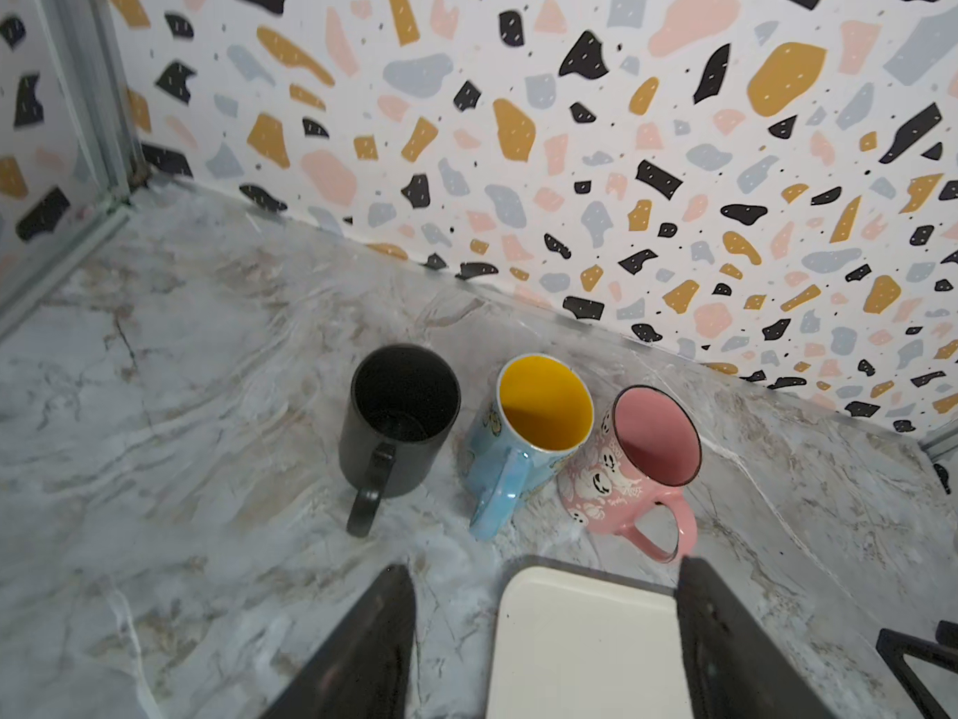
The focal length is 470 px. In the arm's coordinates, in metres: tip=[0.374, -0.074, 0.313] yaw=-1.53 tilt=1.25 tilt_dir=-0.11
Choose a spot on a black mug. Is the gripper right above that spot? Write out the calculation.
Black mug: pixel (399, 419)
Going straight down, the gripper lands: below the picture
Error right in the picture ~ -0.015 m
Error up in the picture ~ 0.208 m
Picture right, in the arm's axes = (cos(yaw), sin(yaw)) = (cos(-1.53), sin(-1.53)) = (0.041, -0.999)
Picture up, in the arm's axes = (-sin(yaw), cos(yaw)) = (0.999, 0.041)
Move = error right * picture right + error up * picture up = -0.015 * (0.041, -0.999) + 0.208 * (0.999, 0.041) = (0.207, 0.024) m
Target = tip + move = (0.374, -0.074) + (0.207, 0.024) = (0.581, -0.050) m
Distance to move = sqrt(0.207**2 + 0.024**2) = 0.208 m
Lined up (within 0.02 m)? 0.208 >= 0.02, so no
